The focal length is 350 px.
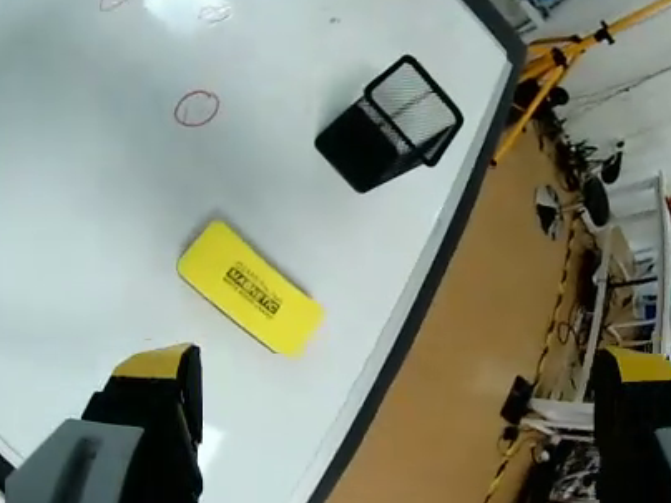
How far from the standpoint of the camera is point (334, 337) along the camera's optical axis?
300mm

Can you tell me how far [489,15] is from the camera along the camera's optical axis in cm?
53.5

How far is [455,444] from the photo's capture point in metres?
1.316

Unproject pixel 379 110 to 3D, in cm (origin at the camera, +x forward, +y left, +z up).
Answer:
(23.3, -2.9, 10.0)

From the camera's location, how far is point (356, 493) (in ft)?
3.553

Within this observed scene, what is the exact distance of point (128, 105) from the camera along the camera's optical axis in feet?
0.780

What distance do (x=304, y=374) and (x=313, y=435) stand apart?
0.191 feet

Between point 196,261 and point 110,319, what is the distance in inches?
3.38

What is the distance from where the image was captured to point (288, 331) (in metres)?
0.257

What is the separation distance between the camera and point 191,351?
4.53 inches

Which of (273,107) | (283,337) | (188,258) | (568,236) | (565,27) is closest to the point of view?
(188,258)

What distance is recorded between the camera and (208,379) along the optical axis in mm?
247

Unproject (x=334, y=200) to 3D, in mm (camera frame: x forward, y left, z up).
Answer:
(319, 1, 47)

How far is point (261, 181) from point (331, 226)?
0.243ft

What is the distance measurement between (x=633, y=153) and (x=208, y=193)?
304.5 centimetres

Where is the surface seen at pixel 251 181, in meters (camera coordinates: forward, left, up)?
(0.284, 0.071, 0.056)

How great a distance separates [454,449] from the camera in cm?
130.8

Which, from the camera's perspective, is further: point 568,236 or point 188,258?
point 568,236

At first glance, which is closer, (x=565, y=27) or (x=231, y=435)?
(x=231, y=435)

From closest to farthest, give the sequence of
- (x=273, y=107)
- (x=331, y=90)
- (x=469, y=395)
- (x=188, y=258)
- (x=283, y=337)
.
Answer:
1. (x=188, y=258)
2. (x=283, y=337)
3. (x=273, y=107)
4. (x=331, y=90)
5. (x=469, y=395)

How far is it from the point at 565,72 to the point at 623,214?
1.663 metres

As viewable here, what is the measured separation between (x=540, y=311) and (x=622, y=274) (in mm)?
1698

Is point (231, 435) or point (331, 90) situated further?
point (331, 90)
